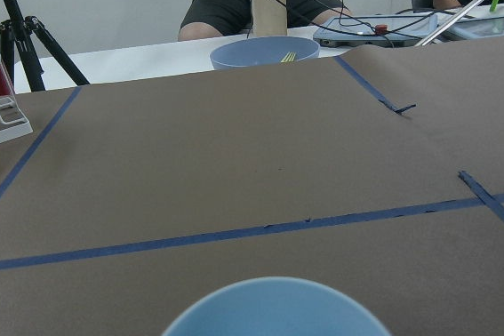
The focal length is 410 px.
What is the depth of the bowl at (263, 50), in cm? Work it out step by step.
True size ≈ 19.9 cm
Edges: (210, 56), (318, 44)
Apparent size = √((318 − 210)² + (56 − 44)²) = 109 px
Distance from the camera = focal length × true size ÷ apparent size = 410 × 19.9 ÷ 109 = 74.9 cm
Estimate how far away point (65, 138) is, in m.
0.476
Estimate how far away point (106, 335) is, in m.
0.236
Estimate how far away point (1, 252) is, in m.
0.309
